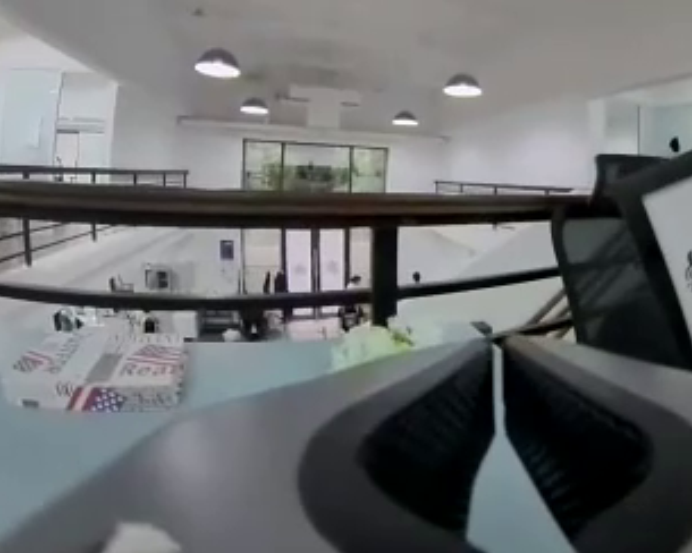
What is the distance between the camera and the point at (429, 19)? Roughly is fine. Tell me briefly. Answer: The estimated depth of the point at (429, 19) from the camera is 362cm.
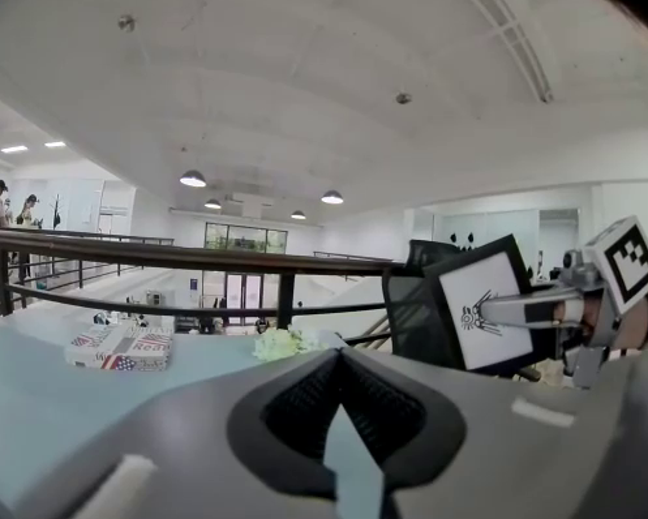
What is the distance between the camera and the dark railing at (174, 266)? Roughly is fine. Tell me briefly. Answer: The estimated depth of the dark railing at (174, 266) from the camera is 58cm.
